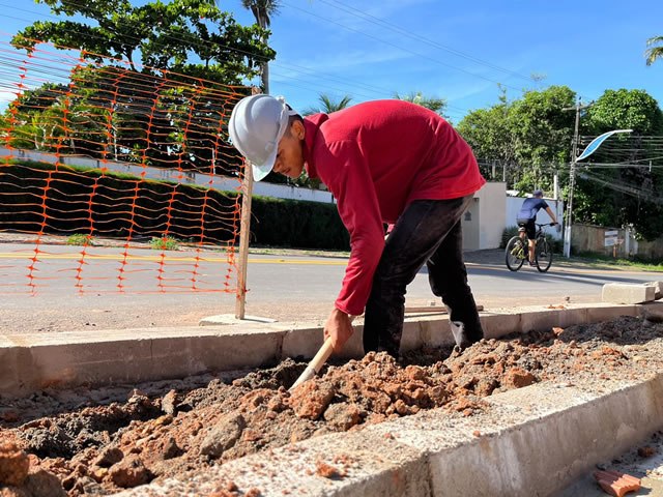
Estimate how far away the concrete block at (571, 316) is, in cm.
521.9
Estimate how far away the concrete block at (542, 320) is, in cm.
501.6
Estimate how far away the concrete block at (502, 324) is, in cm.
466.6
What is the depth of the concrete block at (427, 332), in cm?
432.8
